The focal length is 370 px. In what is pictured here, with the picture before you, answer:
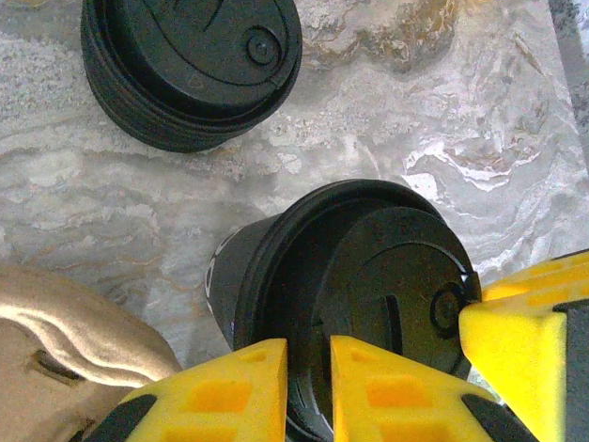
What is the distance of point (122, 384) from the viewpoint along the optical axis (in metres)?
0.123

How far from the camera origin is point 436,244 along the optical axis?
4.40 inches

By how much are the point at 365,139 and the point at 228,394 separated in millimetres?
214

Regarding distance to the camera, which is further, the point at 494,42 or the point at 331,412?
the point at 494,42

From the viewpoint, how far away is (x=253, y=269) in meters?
0.100

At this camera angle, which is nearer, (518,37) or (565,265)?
(565,265)

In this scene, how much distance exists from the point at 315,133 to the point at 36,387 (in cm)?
19.1

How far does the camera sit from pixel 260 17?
0.498 feet

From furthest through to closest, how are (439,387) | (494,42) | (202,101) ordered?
(494,42) > (202,101) > (439,387)

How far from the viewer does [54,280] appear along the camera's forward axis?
12.3cm

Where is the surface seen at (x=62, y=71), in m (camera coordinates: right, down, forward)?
(-0.112, -0.072, 0.178)

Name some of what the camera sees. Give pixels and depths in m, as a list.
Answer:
- shiny black lid [391, 286]: 0.104 m
- swirly grey table [419, 117]: 0.277 m

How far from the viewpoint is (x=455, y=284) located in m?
0.117

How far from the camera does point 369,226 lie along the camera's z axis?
0.328 ft

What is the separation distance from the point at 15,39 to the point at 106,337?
5.83 inches

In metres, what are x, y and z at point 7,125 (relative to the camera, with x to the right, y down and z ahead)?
(-0.130, -0.043, 0.168)

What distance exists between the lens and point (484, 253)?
30.7 centimetres

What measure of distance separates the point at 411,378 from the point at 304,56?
0.215 meters
